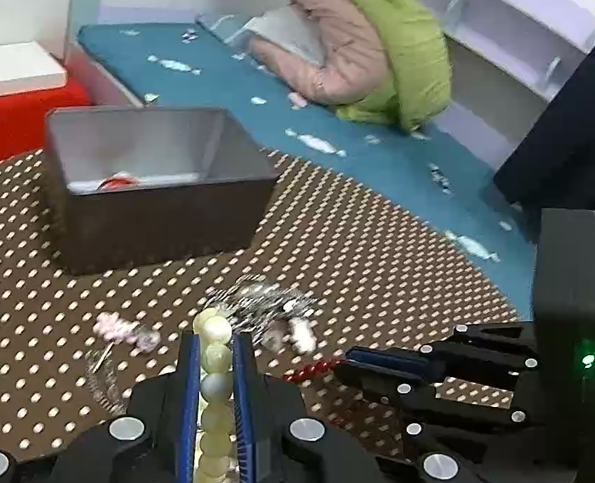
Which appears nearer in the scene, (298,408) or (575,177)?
(298,408)

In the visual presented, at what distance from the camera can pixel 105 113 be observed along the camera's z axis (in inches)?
10.88

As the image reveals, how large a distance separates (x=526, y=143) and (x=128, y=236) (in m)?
1.272

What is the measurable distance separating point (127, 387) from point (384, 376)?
0.452ft

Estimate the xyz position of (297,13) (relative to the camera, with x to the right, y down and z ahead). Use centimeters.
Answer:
(2.8, -80.1, 140.0)

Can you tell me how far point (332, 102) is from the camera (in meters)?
1.372

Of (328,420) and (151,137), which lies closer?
(328,420)

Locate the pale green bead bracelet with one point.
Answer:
(216, 388)

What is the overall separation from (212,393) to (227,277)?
0.189 metres

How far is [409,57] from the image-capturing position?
1.298m

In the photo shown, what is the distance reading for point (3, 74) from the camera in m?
0.943

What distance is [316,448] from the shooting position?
0.249 feet

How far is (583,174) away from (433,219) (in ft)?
1.691

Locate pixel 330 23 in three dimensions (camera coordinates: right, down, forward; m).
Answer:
(0.132, -0.710, 1.307)

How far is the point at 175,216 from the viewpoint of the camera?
26.0cm

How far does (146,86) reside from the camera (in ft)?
3.559

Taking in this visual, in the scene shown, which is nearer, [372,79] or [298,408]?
[298,408]

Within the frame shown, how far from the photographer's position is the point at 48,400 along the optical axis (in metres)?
0.184
